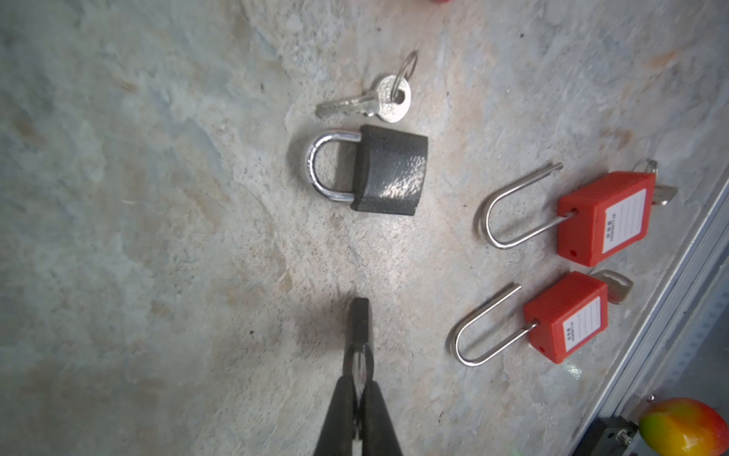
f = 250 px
Q: Suppose the red padlock @ (603, 217) was accidentally set down in the small black padlock @ (391, 159)'s spot. To return it, should it go left or right in this view?
A: Right
Q: Which way would a fan aimed from the key @ (373, 103) at the red padlock @ (603, 217) push the air, right or left as seen by the camera?
A: Right
Q: Which side of the photo, bottom or top, should a crop start from so that the key @ (373, 103) disappears before the red padlock @ (603, 217)?
A: Top
